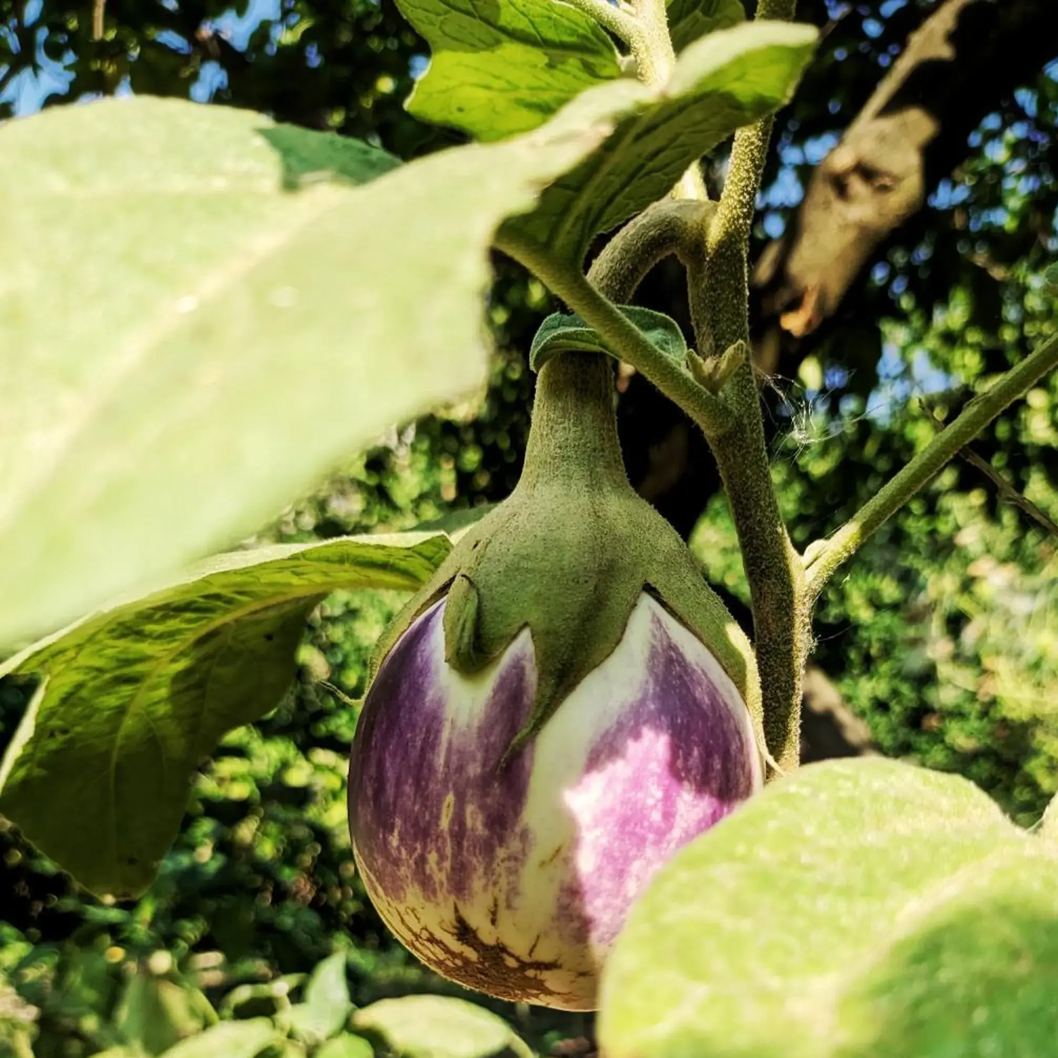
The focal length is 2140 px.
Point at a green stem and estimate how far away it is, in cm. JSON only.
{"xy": [940, 453], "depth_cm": 47.0}
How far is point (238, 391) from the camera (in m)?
0.282
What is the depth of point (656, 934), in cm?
33.1
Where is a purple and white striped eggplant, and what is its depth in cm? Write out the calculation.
Position in the image: (547, 721)
Opposite edges: (486, 990), (599, 356)
Apparent size = √((599 − 486)² + (990 − 356)²) = 644 px
True size ≈ 13.1 cm
Distance from the camera = focal length × true size / apparent size = 2140 × 13.1 / 644 = 43.5 cm
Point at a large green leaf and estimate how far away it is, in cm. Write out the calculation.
Position in the image: (667, 133)
Opposite edges: (509, 246), (802, 26)
Apparent size = √((802 − 509)² + (246 − 26)²) = 366 px
True size ≈ 6.3 cm
Distance from the camera = focal length × true size / apparent size = 2140 × 6.3 / 366 = 36.8 cm
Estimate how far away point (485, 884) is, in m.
0.427
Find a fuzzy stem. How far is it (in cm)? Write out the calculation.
Position in the image: (620, 334)
Opposite edges: (509, 234), (724, 426)
Apparent size = √((724 − 509)² + (426 − 234)²) = 288 px
True size ≈ 5.5 cm
Distance from the camera = focal length × true size / apparent size = 2140 × 5.5 / 288 = 40.9 cm
